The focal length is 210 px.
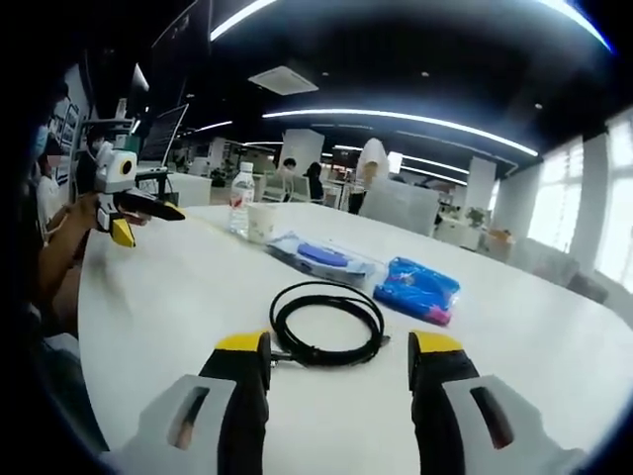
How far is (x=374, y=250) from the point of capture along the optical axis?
580 mm

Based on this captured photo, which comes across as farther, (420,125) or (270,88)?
(420,125)

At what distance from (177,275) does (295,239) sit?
271mm

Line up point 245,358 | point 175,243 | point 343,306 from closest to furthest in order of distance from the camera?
point 245,358 → point 343,306 → point 175,243

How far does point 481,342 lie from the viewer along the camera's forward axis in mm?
236

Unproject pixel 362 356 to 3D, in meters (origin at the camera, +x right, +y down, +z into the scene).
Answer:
(0.027, 0.116, 0.189)

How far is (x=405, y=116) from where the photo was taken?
3420 millimetres

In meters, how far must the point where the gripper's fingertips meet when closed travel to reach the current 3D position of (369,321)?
0.14

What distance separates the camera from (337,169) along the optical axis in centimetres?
394.0

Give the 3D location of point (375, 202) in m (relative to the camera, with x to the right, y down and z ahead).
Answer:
(0.251, -0.245, 1.287)

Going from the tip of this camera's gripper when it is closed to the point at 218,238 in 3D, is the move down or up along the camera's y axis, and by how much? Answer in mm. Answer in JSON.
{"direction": "up", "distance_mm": 61}

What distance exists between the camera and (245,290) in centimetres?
27.4

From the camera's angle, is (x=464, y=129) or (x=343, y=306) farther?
(x=464, y=129)

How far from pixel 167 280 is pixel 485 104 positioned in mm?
3790

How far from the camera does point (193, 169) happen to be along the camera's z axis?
2.28m

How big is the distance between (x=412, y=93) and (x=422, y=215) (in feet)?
9.15

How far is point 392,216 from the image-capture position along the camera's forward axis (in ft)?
4.02

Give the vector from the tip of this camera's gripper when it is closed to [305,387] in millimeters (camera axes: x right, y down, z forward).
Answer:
(-38, 73, 24)

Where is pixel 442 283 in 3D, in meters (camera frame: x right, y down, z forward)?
(0.175, 0.068, 0.307)

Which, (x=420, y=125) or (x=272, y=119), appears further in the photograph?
(x=272, y=119)

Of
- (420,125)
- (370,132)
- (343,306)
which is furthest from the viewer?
(370,132)

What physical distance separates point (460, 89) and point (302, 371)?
3480mm

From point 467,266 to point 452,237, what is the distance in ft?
8.23

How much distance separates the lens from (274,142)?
475.1 centimetres

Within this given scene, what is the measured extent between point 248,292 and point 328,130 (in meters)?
5.31

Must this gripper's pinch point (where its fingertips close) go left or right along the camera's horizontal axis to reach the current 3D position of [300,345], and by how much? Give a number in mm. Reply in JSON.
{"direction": "left", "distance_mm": 45}

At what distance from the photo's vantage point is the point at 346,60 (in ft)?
7.10
